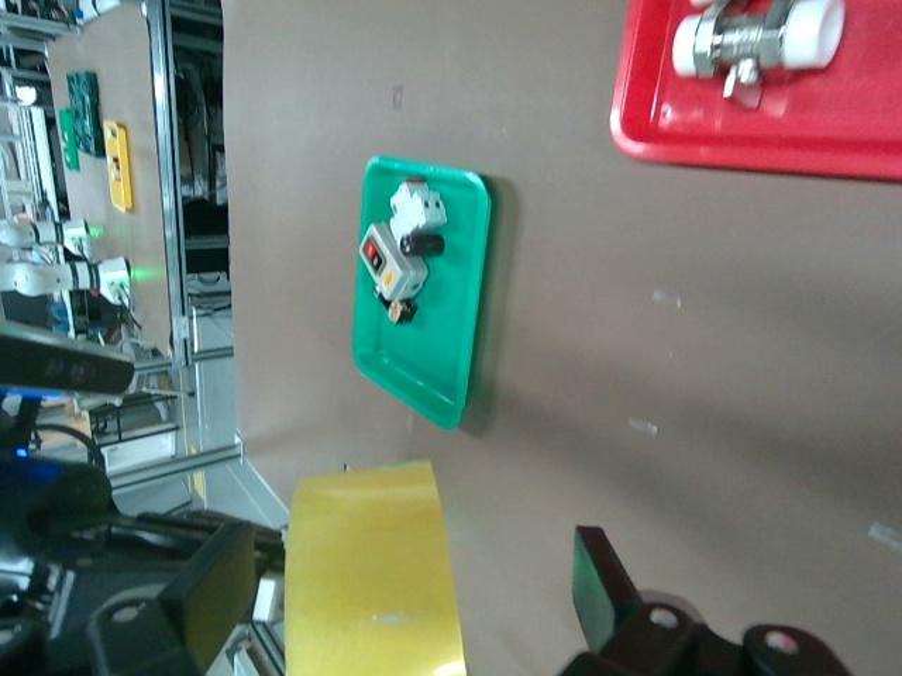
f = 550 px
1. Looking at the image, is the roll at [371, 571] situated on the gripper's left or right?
Left
